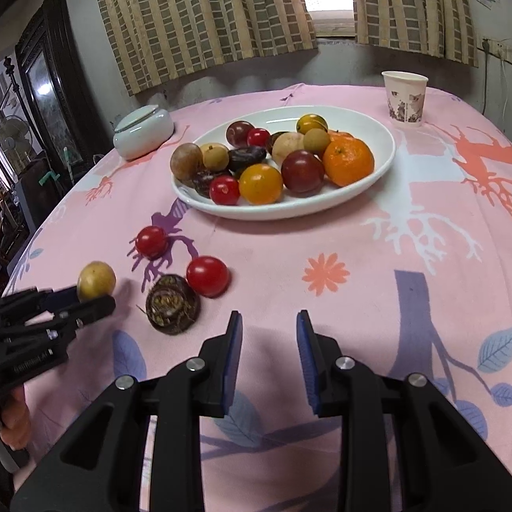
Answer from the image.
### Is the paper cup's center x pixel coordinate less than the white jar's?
No.

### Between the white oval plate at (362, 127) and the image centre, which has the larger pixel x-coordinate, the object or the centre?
The object.

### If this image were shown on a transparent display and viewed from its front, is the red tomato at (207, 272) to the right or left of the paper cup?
Left.

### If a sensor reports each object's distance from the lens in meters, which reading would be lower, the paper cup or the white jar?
The paper cup.

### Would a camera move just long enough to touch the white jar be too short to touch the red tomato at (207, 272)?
No.

